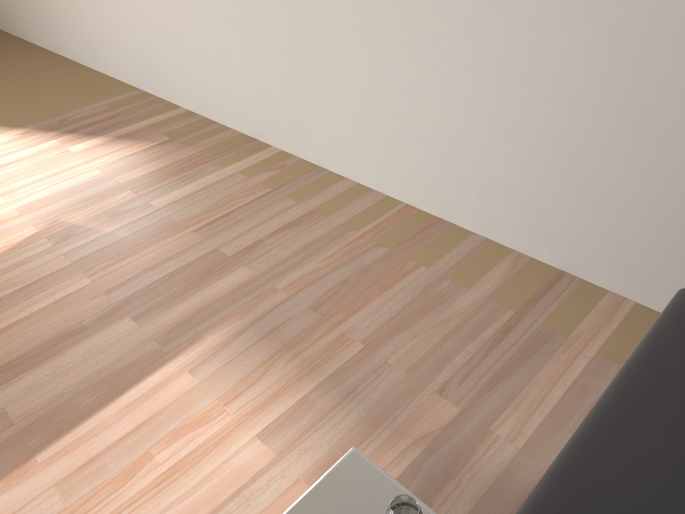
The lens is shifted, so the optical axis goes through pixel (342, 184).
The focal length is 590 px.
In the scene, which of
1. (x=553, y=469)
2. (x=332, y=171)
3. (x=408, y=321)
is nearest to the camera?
(x=553, y=469)

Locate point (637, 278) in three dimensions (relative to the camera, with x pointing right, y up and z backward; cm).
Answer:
(91, -29, -181)

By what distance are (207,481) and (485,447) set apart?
2.22ft

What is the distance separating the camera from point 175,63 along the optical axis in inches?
132

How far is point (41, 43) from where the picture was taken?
4.84 metres

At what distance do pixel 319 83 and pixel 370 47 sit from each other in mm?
370

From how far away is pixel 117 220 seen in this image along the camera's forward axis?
2.45 meters

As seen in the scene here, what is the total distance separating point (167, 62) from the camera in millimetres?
3426

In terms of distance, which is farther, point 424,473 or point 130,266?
point 130,266

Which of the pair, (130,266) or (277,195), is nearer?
(130,266)

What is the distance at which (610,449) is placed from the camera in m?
0.70

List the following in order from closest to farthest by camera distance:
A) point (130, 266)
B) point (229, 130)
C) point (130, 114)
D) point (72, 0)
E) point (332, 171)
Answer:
point (130, 266)
point (332, 171)
point (229, 130)
point (130, 114)
point (72, 0)

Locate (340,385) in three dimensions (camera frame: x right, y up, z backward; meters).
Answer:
(-0.01, -0.56, -1.63)

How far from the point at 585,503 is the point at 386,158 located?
1.82 m

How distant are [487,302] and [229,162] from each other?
1470mm

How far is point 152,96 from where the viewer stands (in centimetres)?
371

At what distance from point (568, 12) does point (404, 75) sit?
67 cm

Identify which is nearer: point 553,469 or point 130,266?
point 553,469

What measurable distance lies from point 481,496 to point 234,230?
135 centimetres

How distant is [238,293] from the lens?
6.55ft

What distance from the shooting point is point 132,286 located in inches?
81.3

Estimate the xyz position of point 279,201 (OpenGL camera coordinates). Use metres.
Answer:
(-0.27, -0.07, -2.51)

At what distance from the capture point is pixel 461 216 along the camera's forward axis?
224 centimetres
